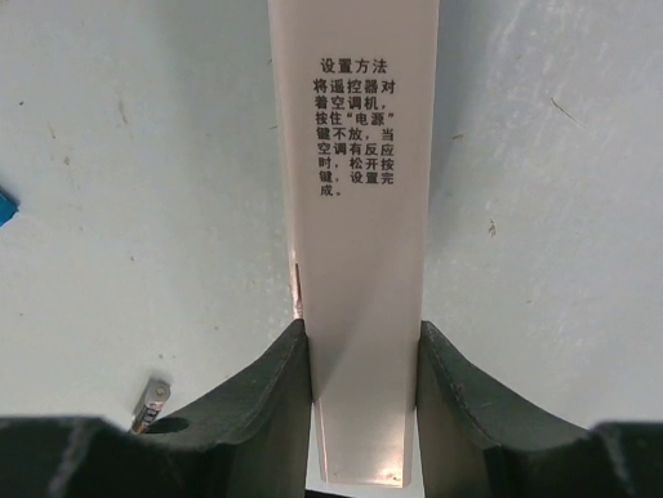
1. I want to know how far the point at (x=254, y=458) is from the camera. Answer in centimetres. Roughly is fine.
7 cm
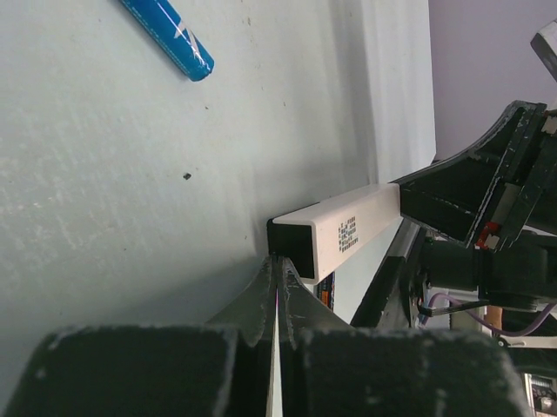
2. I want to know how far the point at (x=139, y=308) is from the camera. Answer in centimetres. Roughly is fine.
10 cm
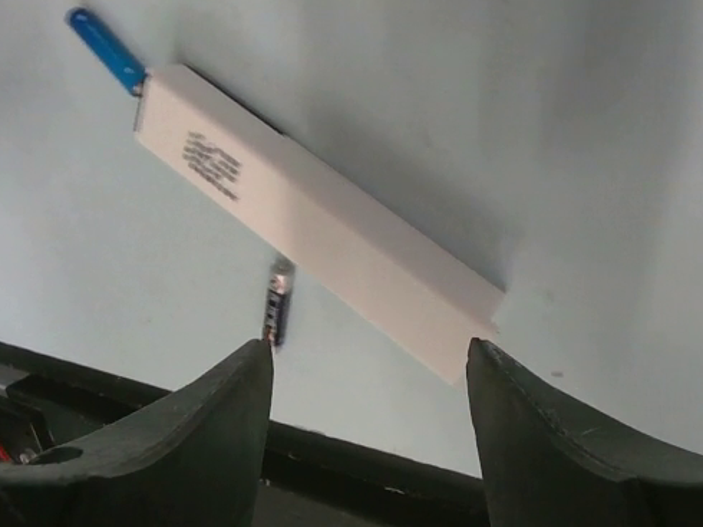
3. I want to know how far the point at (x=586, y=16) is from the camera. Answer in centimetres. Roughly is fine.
15 cm
